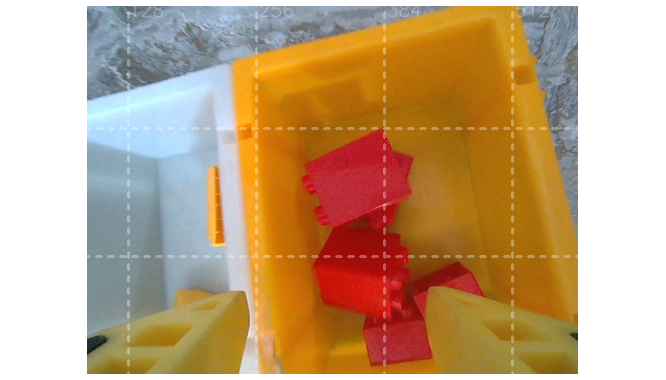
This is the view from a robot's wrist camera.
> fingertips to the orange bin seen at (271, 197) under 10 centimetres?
Yes.
